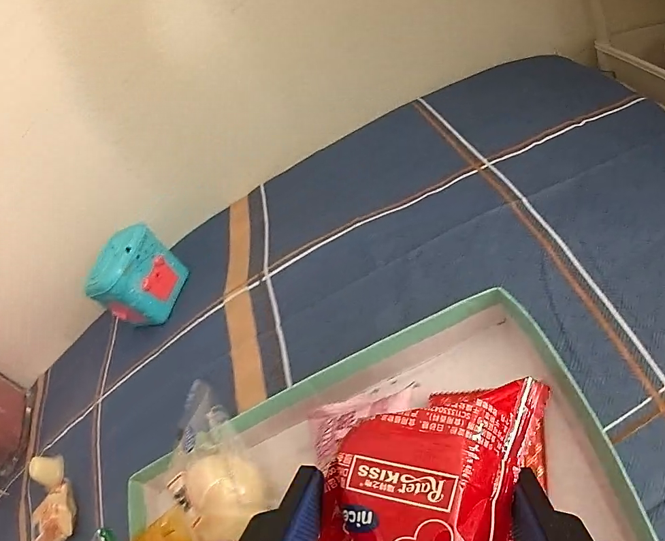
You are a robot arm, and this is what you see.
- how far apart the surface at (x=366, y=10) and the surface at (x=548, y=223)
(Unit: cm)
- That's roughly 30 cm.
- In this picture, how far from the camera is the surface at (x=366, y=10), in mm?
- Its depth is about 383 mm.
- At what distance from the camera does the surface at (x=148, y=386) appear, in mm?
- The surface at (x=148, y=386) sits about 359 mm away.
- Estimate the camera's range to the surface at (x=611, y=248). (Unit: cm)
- It's about 22 cm away.
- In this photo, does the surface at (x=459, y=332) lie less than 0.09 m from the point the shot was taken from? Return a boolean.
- false
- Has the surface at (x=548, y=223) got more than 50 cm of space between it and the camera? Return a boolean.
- false
